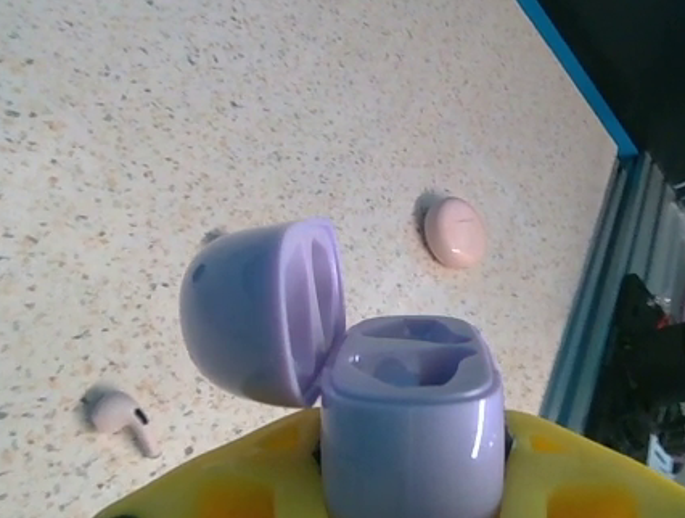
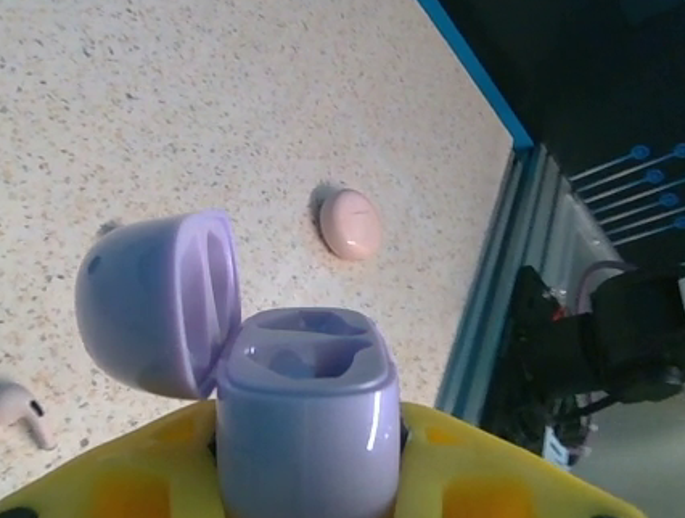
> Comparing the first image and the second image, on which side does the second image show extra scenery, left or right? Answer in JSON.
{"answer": "right"}
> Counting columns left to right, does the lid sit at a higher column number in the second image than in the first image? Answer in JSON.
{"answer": "no"}
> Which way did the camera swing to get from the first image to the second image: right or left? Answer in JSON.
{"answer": "right"}
